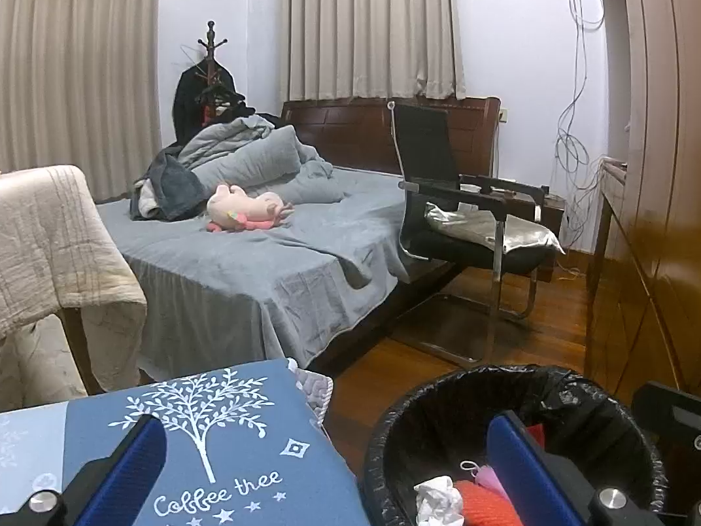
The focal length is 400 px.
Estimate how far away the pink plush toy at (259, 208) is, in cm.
144.0
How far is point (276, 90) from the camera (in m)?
3.07
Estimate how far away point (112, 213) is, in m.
1.85
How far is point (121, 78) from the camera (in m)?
2.25
